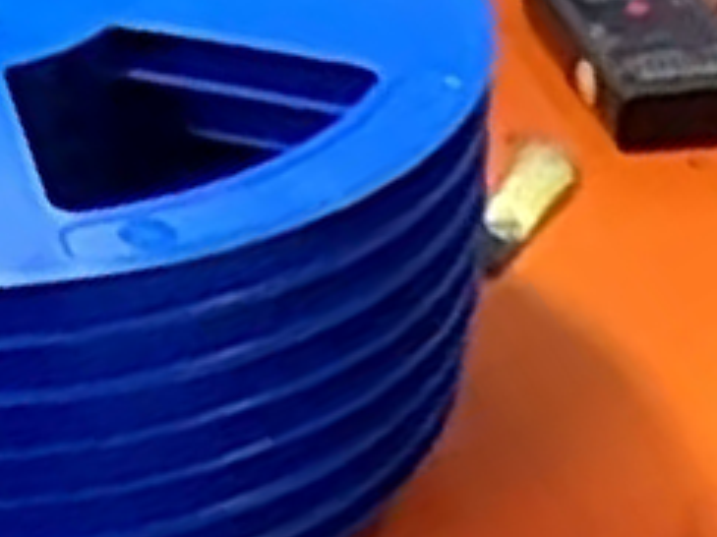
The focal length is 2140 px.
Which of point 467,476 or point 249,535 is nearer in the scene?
point 249,535

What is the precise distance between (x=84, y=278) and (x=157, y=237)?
2.5cm

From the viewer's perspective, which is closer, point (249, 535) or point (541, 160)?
point (249, 535)

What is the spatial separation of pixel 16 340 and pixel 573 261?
13.84 inches

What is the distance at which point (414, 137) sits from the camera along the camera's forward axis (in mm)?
591

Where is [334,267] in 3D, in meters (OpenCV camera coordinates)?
(-0.006, 0.000, 0.573)

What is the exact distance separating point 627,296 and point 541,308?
3.3 cm

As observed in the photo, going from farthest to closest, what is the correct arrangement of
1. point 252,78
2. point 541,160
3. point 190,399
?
point 541,160 → point 252,78 → point 190,399

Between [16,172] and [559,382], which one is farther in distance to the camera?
[559,382]

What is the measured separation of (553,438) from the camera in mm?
725

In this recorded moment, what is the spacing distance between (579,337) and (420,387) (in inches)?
7.11

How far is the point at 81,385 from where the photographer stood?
1.788 feet

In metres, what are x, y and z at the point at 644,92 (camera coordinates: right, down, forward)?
(0.120, -0.074, 0.911)

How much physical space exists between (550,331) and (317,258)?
0.810 ft

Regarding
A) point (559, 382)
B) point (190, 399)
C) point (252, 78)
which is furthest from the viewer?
point (559, 382)

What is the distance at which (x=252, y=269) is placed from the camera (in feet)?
1.81

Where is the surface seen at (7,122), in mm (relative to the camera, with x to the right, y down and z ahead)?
(-98, -41, 595)

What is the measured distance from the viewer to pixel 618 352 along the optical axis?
2.576ft

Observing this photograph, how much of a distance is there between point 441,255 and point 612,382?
0.556ft

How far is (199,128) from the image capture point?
0.67 metres

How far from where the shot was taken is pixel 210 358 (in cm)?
55.9

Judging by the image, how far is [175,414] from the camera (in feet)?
1.85

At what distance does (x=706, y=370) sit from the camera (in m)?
0.75
